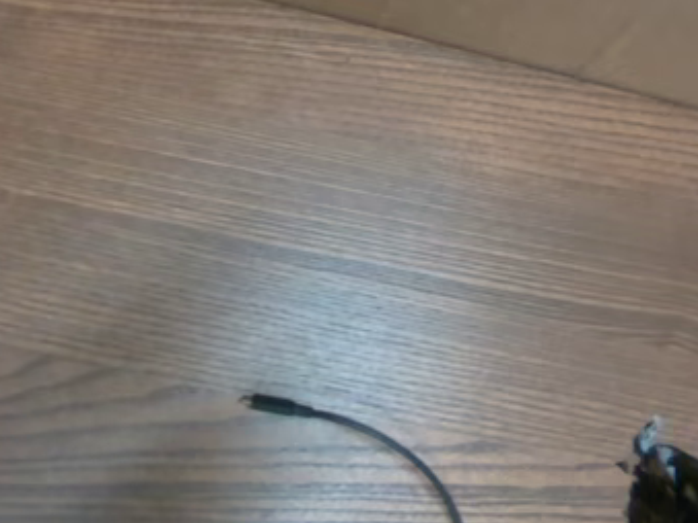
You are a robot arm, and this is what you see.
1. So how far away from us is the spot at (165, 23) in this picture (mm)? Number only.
425
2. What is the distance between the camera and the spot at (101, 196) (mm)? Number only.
396
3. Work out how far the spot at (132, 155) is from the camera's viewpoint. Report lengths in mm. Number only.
404
